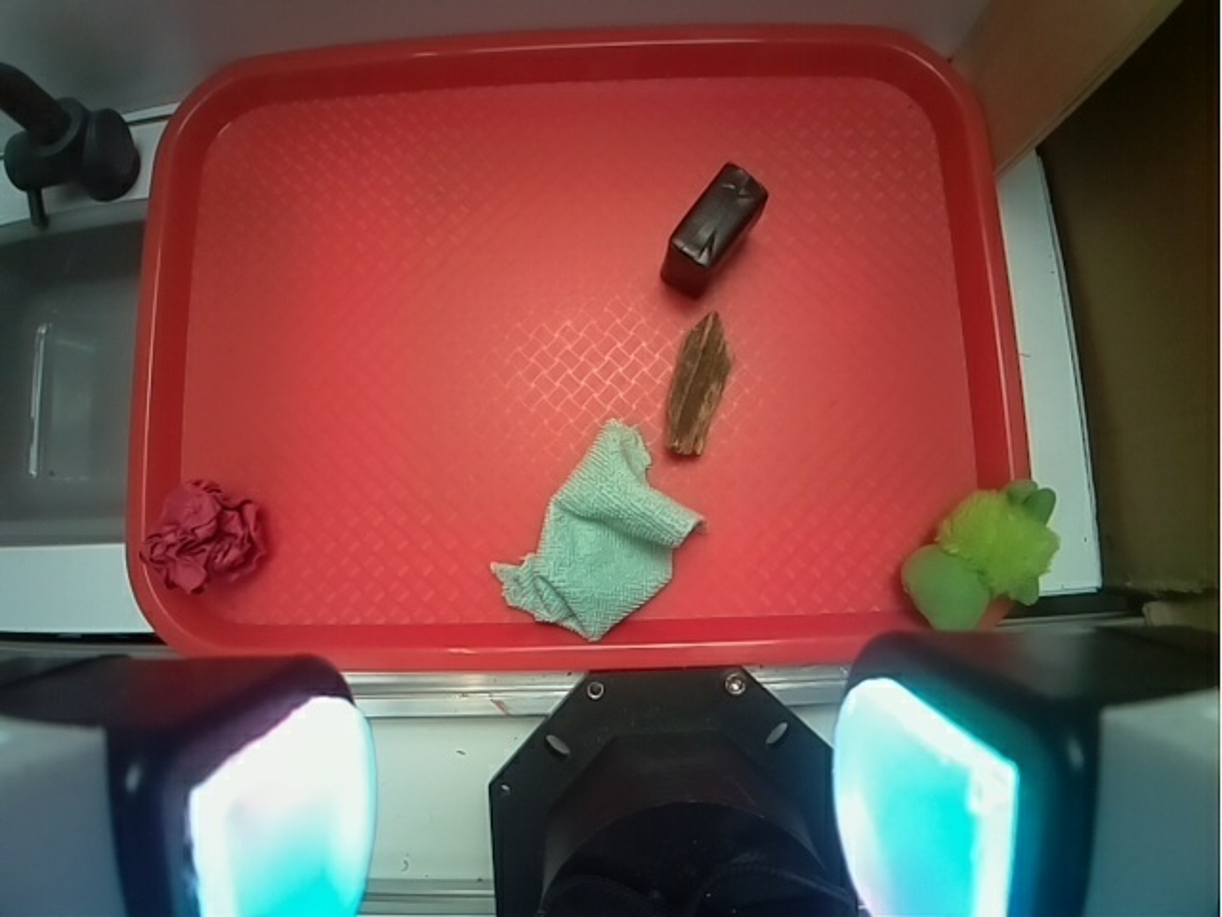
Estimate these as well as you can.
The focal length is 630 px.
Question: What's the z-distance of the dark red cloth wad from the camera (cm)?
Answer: about 26.8 cm

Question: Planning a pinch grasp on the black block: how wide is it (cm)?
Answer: about 2.6 cm

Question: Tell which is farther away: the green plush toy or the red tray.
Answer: the red tray

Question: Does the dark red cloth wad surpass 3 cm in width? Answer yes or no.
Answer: yes

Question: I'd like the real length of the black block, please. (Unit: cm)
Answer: about 5.7 cm

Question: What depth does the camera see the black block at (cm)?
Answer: about 25.5 cm

